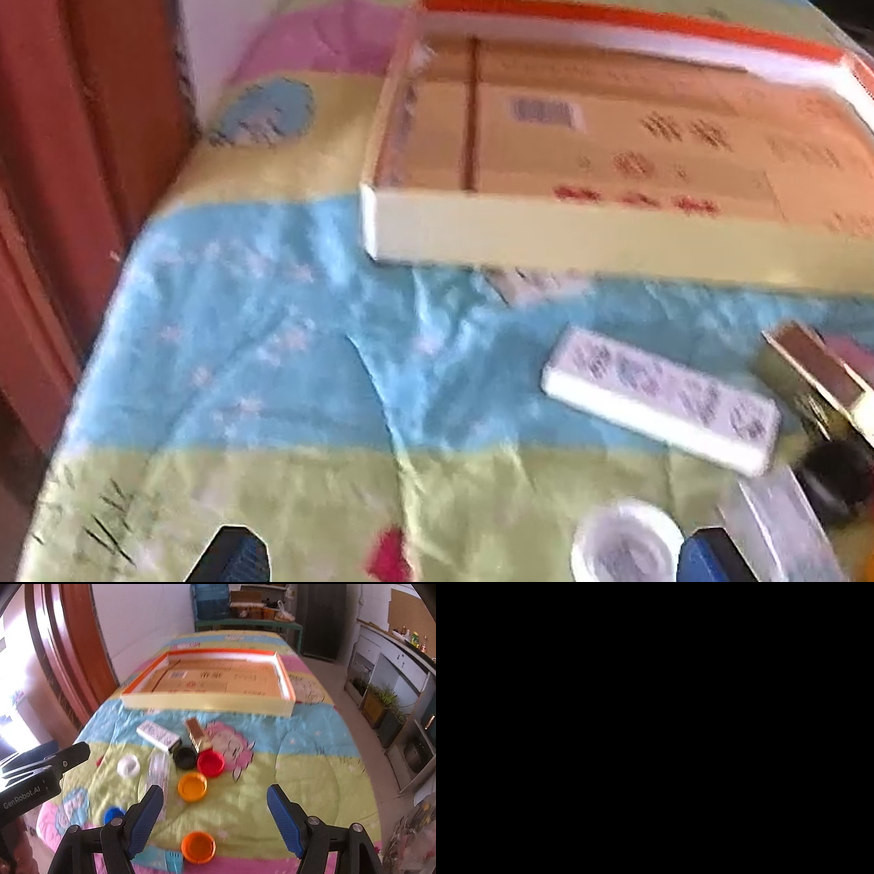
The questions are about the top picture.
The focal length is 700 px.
- Need to know how long the flat white box located at (x=658, y=399) is before moving on.
- 7.8 cm.
